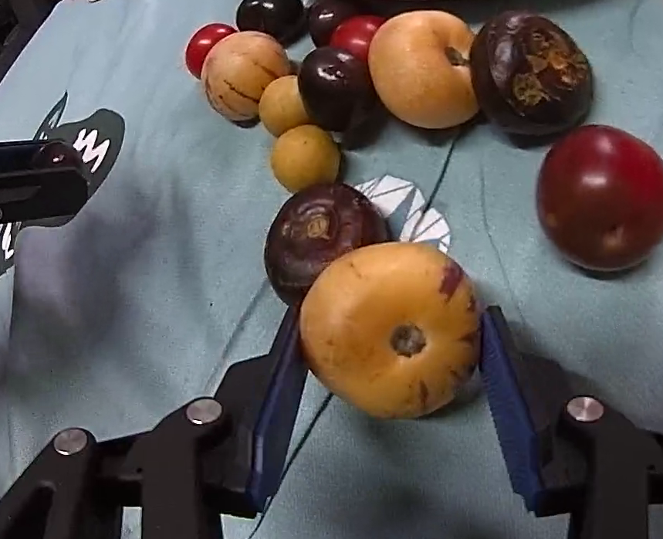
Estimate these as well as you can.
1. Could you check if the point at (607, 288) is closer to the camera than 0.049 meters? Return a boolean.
False
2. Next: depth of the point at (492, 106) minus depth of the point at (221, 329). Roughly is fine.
-0.04 meters.
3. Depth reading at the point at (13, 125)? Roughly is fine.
0.34 meters.
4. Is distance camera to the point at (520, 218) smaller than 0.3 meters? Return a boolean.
True
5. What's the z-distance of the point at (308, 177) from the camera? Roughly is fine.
0.16 meters.
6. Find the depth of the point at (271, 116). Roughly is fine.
0.18 meters.
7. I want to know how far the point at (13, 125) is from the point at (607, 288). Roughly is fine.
0.45 meters.
